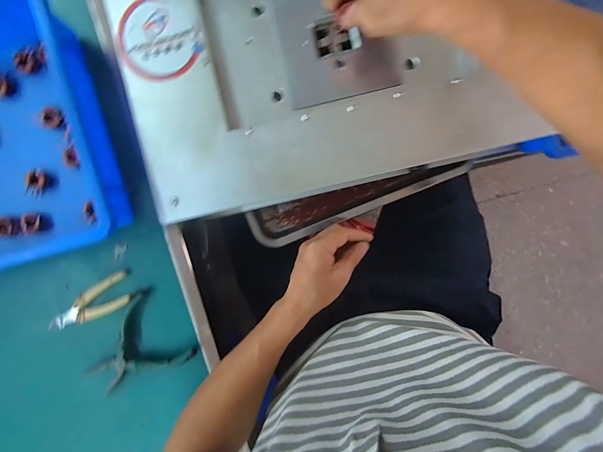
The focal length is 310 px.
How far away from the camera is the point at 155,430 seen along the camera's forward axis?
42.2cm

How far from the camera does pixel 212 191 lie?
37.4 cm

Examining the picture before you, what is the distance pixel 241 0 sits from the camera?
1.175 feet

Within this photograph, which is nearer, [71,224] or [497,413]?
[497,413]

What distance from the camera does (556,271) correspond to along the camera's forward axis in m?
1.055

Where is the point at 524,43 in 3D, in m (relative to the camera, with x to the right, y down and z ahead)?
(0.172, -0.141, 0.235)

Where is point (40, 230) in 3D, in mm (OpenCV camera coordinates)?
(-345, 7, 403)

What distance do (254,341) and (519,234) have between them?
43.40 inches

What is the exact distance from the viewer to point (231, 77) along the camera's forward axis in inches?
14.44

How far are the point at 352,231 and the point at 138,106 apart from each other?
0.991 ft

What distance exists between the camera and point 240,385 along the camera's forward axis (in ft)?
1.201

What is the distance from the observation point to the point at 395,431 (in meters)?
0.244

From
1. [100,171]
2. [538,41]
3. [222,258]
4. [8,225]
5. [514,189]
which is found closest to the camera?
[538,41]

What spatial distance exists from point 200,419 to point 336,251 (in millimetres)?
252

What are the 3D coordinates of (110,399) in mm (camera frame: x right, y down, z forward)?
(-263, 239, 420)

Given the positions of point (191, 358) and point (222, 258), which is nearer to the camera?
point (191, 358)

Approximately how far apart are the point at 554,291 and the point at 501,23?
3.796ft

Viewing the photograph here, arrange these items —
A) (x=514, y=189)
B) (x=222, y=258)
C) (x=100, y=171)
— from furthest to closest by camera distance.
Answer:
(x=514, y=189) > (x=222, y=258) > (x=100, y=171)

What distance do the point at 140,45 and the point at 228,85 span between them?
0.364 feet

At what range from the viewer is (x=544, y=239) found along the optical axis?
3.489 ft

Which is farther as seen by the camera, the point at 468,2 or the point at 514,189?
the point at 514,189

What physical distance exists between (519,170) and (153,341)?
3.945 feet

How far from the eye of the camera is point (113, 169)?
14.93 inches
